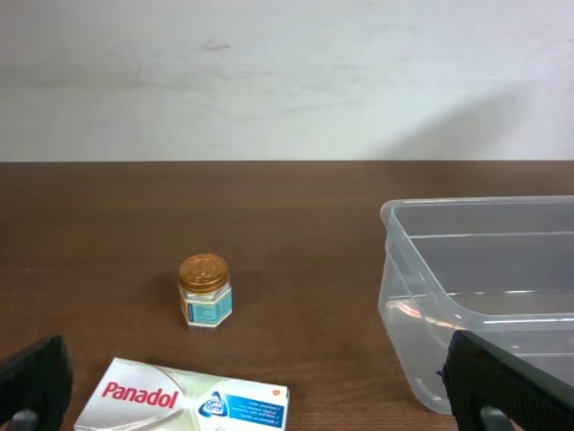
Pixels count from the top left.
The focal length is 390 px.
What gripper opening do I need for the jar at pixel (x=203, y=271) in inches?
I'd put it at 1.6 inches.
Work out how long the jar at pixel (x=203, y=271) is. Use inches.
It's 2.4 inches long.
Order the container at pixel (x=512, y=268) and the box at pixel (x=150, y=396) by distance to the camera: which is closest?
That would be the box.
The container at pixel (x=512, y=268) and the jar at pixel (x=203, y=271): distance in inches?
Approximately 10.9 inches.
